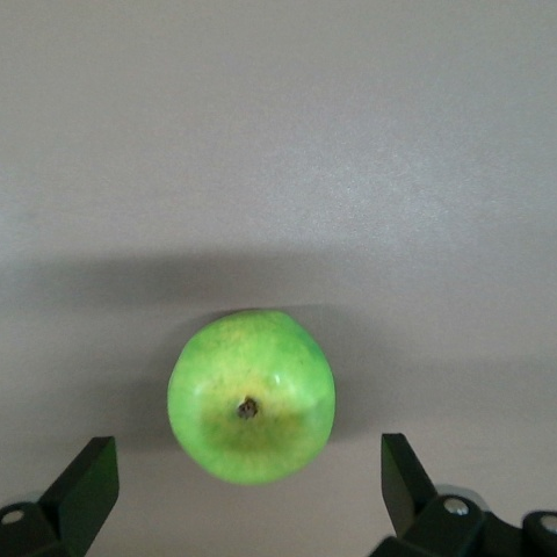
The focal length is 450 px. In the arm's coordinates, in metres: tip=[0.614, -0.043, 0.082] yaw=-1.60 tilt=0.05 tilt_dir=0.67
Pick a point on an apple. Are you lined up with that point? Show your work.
Apple: pixel (251, 395)
Where the gripper would land: (253, 420)
Gap right in the picture: about -0.001 m
Gap up in the picture: about 0.011 m
Picture right, in the arm's axes = (cos(yaw), sin(yaw)) = (cos(-1.60), sin(-1.60)) = (-0.029, -1.000)
Picture up, in the arm's axes = (-sin(yaw), cos(yaw)) = (1.000, -0.029)
Move = gap right * picture right + gap up * picture up = -0.001 * (-0.029, -1.000) + 0.011 * (1.000, -0.029) = (0.011, 0.001) m
Goal = tip + move = (0.614, -0.043) + (0.011, 0.001) = (0.625, -0.042) m
Distance to move = sqrt(0.011^2 + 0.001^2) = 0.011 m
Lined up (within 0.02 m)? 0.011 < 0.02, so yes
